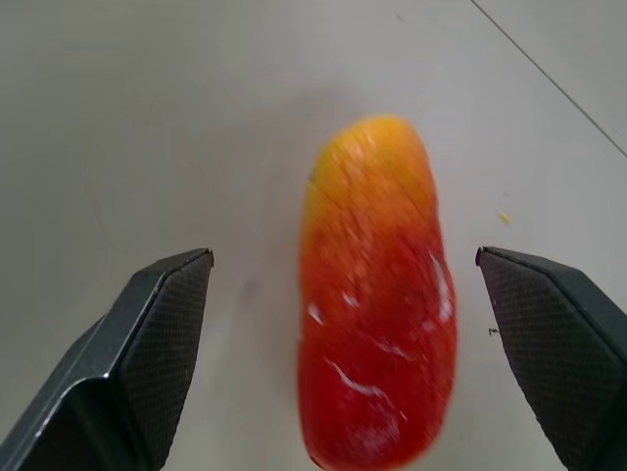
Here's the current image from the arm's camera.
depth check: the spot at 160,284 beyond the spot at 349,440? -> nope
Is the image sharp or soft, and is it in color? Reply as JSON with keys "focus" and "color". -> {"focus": "soft", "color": true}
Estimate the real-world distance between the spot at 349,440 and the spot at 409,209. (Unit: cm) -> 6.7
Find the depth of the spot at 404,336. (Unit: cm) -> 10.2
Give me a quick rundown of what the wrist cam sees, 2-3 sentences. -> A rounded, elongated object sits on a plain pale grey surface, fading from yellow-orange at the top to deep red at the bottom. Two dark gripper fingers come in from the lower left and right, open on either side of it. There's a thin dark line across the top right corner and a few small specks on the surface.
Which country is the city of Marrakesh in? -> Morocco
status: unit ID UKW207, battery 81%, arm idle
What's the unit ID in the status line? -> UKW207
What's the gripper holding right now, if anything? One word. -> Nothing
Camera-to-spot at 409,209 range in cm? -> 11.9
